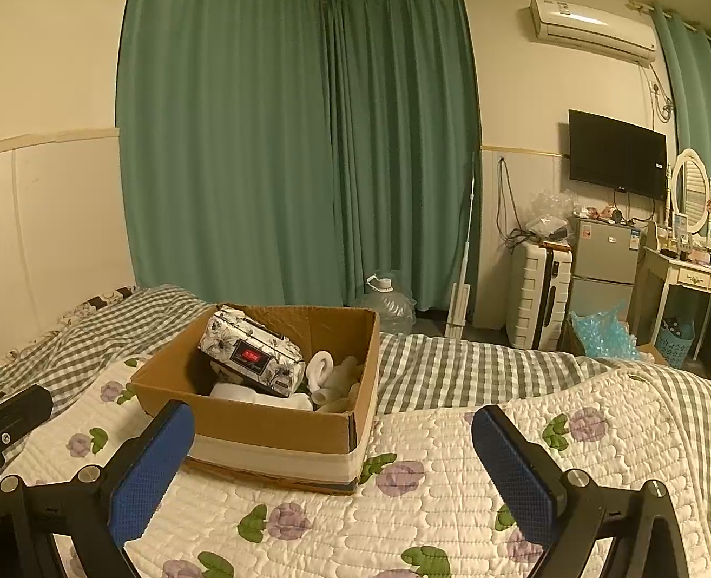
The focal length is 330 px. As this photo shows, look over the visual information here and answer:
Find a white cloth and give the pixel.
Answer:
(254,396)

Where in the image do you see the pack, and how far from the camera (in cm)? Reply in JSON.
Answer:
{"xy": [254, 359], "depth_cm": 33.1}

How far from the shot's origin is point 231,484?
0.905 feet

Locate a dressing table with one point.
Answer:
(698,280)

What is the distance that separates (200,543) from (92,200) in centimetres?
82.0

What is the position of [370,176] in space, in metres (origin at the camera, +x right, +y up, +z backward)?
(0.105, 0.724, -2.070)

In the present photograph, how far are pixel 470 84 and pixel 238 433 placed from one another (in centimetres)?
216.1

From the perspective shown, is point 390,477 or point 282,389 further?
point 282,389

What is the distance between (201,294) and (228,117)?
706 mm

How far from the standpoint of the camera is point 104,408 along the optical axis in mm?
344

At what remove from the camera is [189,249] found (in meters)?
1.064

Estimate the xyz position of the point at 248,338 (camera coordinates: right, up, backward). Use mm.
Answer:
(-112, -51, -335)

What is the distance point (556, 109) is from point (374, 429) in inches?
80.88

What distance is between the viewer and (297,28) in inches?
56.78

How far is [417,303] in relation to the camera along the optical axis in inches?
86.45

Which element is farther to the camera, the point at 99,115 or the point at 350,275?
the point at 350,275

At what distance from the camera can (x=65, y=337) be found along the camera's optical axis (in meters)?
0.426

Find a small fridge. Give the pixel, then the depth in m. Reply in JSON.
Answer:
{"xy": [606, 264], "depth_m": 1.328}

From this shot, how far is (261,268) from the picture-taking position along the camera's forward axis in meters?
1.441

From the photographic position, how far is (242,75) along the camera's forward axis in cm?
114.2

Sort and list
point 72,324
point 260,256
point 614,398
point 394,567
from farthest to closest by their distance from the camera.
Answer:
point 260,256
point 72,324
point 614,398
point 394,567

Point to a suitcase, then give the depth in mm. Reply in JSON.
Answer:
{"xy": [538, 294], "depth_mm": 1490}
